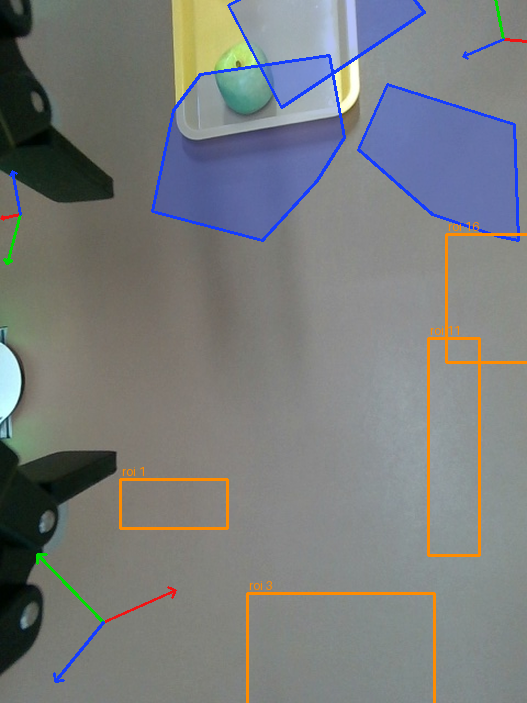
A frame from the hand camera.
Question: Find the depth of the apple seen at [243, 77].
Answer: 0.548 metres

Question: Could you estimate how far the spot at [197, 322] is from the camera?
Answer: 0.629 metres

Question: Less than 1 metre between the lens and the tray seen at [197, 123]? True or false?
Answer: true

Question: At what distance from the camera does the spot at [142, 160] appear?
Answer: 0.661 metres

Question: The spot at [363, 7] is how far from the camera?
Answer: 0.590 metres

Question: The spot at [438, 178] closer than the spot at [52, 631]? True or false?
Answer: true

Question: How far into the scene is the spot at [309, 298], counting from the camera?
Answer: 0.591 metres

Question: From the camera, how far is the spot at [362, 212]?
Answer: 0.579 metres

